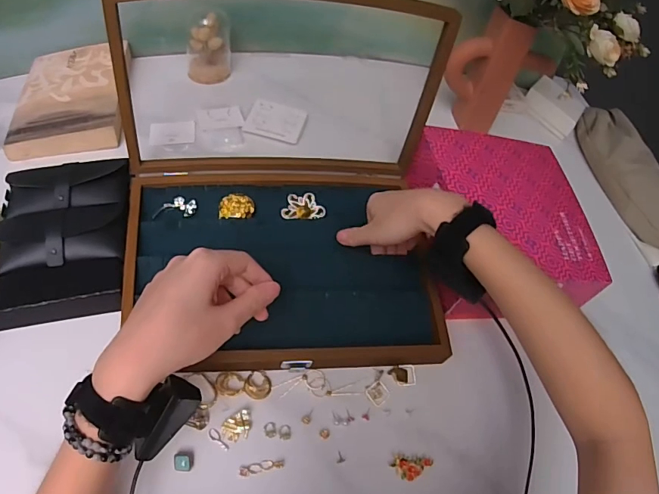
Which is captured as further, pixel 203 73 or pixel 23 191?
pixel 203 73

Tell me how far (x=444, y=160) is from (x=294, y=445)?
367 millimetres

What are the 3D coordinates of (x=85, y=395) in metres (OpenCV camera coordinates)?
(-0.162, 0.096, 0.268)

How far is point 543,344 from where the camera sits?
34.1 centimetres

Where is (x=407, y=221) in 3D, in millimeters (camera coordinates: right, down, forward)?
(74, -26, 439)

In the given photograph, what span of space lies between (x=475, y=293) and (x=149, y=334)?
0.296m

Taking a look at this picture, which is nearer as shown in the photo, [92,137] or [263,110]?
[92,137]

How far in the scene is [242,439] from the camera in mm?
422

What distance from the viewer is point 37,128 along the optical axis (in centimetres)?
56.1

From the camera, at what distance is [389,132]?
0.699 meters

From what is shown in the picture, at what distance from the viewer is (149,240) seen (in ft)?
1.645

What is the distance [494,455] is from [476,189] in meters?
0.302

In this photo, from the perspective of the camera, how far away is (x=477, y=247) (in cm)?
38.7

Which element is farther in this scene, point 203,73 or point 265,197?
point 203,73

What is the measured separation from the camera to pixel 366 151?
66.6 centimetres

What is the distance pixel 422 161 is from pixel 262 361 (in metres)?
0.316

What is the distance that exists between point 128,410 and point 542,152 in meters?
0.617

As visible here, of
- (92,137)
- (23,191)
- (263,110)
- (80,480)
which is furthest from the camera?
(263,110)

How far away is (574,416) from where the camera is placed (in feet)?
1.041

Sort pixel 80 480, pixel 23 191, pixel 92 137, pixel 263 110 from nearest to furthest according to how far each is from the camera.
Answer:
pixel 80 480 → pixel 23 191 → pixel 92 137 → pixel 263 110

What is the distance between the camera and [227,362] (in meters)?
0.441

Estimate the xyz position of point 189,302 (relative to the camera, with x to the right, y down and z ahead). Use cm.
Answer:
(-9.5, 3.7, 30.5)

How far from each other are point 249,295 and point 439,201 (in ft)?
0.629
